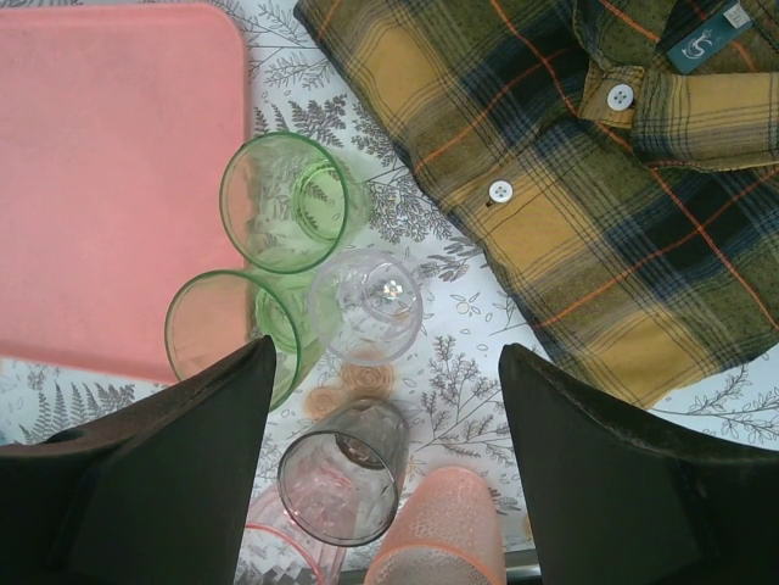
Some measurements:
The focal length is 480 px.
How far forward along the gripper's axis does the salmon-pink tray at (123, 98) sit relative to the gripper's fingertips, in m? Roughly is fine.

approx. 0.25 m

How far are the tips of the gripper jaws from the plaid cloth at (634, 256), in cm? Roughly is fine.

approx. 17 cm

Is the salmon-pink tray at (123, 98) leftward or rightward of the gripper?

left

